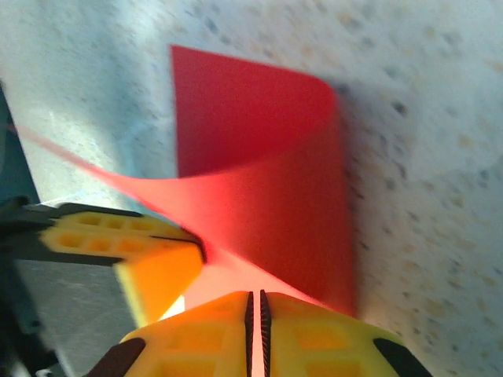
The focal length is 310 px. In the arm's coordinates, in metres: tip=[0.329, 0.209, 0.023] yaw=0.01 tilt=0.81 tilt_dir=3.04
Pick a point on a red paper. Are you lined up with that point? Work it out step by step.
Red paper: at (259, 190)
Going straight down, the gripper lands at: (281, 289)
Gap right in the picture ≈ -0.008 m
Gap up in the picture ≈ 0.033 m
Picture right, in the arm's axes = (cos(yaw), sin(yaw)) = (cos(0.01), sin(0.01)) = (1.000, 0.010)
Picture up, in the arm's axes = (-sin(yaw), cos(yaw)) = (-0.010, 1.000)
Move = gap right × picture right + gap up × picture up = -0.008 × (1.000, 0.010) + 0.033 × (-0.010, 1.000) = (-0.008, 0.033) m
Goal = tip + move = (0.329, 0.209) + (-0.008, 0.033) = (0.321, 0.242) m
Distance to move = √((-0.008)² + 0.033²) = 0.034 m
Lined up (within 0.02 m)? 0.034 ≥ 0.02, so no
